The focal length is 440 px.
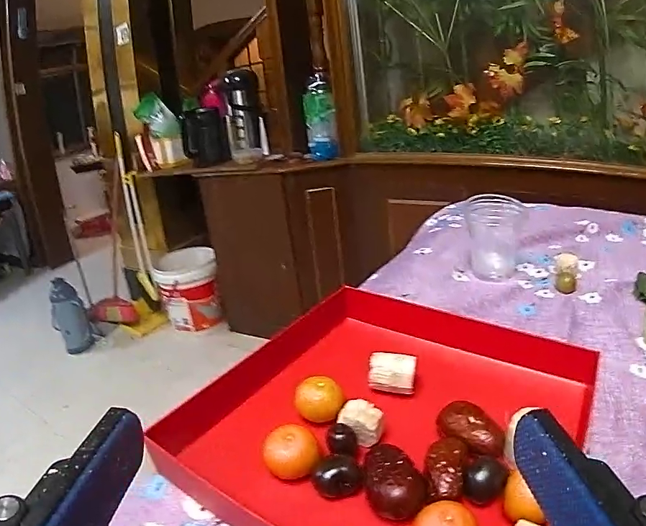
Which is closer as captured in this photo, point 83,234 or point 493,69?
point 493,69

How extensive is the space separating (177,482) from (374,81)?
1510mm

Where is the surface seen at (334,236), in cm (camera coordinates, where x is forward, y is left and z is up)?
(166.1, -4.2, 9.9)

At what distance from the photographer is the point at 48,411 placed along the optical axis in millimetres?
1488

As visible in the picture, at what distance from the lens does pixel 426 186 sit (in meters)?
1.452

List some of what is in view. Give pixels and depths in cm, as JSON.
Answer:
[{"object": "red tray", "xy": [482, 333], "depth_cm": 33.9}]

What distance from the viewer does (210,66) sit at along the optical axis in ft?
6.431

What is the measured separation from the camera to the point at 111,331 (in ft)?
6.839

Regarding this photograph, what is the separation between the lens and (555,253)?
536mm

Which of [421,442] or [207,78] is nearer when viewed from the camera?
[421,442]

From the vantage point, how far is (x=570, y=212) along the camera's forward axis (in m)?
0.661

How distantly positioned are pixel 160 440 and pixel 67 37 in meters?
4.878

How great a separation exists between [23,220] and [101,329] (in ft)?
6.088

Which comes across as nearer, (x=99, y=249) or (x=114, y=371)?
(x=114, y=371)

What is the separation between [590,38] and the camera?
1066mm

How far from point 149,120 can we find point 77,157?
10.257ft

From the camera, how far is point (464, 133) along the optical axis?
1376mm

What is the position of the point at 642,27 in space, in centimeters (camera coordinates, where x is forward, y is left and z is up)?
(96.9, -99.1, 75.2)
